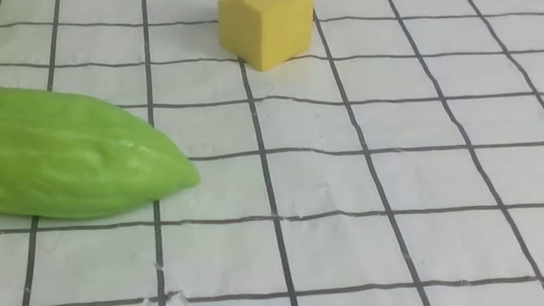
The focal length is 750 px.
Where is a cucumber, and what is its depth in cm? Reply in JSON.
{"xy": [17, 149], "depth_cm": 27.7}
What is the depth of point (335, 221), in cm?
30.8
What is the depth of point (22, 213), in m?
0.294
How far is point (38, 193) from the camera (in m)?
0.282
